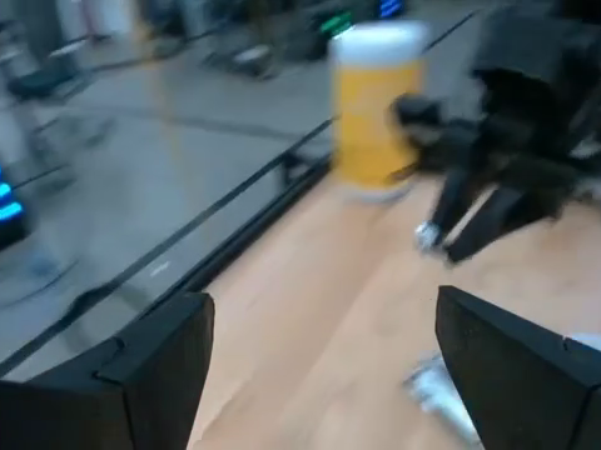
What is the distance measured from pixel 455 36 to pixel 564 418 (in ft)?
17.188

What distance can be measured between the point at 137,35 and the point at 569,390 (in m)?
5.458

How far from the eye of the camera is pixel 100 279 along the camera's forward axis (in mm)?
1832

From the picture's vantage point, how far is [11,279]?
6.163 ft

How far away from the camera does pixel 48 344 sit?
1.525 m

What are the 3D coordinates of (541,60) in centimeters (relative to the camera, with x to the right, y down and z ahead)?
(12.1, -8.3, 20.8)

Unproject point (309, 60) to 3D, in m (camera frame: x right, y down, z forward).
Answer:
(0.104, -1.908, 4.713)

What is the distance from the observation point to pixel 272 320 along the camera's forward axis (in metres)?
0.408

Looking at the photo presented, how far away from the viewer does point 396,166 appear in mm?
553

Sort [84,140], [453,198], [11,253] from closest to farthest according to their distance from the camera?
[453,198], [11,253], [84,140]

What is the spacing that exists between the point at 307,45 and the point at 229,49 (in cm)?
87.6

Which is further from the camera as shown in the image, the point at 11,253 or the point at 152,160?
the point at 152,160

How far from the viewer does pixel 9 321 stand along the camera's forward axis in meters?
1.648

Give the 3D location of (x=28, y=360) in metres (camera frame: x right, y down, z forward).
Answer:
(-1.026, 0.511, 1.468)

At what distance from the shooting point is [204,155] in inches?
112.49

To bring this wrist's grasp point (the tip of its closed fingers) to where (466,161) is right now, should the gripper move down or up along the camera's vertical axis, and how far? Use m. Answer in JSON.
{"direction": "up", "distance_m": 0.060}

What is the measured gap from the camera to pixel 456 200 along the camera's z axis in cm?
26.0

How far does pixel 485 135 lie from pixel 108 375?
26.3 cm

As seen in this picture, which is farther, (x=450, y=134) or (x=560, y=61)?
(x=450, y=134)

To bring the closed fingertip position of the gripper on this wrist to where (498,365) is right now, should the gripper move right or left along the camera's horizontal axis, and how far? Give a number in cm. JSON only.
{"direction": "right", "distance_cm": 3.3}

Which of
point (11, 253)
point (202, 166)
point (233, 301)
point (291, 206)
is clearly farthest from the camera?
point (202, 166)

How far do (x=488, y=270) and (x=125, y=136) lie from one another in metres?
3.379

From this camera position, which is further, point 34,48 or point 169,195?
point 34,48

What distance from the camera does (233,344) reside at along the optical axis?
38.7cm

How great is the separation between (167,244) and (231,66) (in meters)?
3.057

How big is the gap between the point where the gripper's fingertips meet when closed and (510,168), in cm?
18.5

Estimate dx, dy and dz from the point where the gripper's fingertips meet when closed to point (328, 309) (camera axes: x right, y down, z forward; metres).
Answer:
(0.023, 0.066, 0.307)
